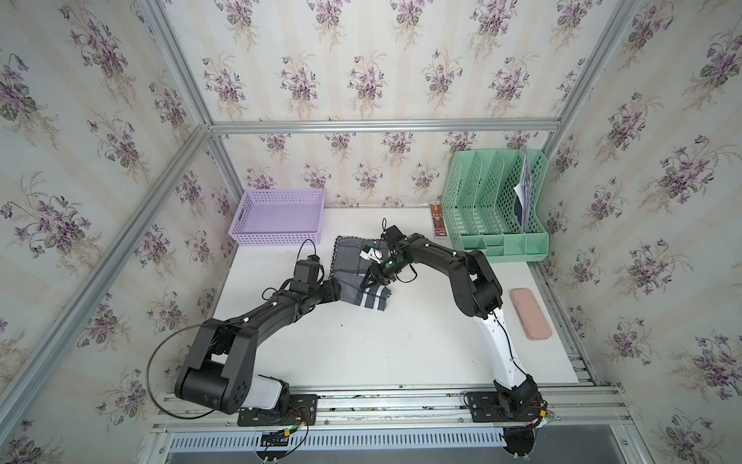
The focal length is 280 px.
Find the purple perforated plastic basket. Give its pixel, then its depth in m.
(261, 214), 1.223 m
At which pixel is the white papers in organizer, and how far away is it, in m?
(523, 190), 0.931 m
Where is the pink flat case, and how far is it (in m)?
(536, 327), 0.874 m
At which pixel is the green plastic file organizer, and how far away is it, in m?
(494, 201), 1.097 m
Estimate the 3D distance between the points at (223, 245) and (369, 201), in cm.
61.2
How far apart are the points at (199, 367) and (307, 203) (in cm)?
86.3
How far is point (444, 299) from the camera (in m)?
0.968
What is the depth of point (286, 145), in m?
1.049
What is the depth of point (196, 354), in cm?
44.5
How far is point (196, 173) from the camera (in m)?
0.913
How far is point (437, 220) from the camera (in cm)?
117.3
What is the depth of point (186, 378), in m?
0.433
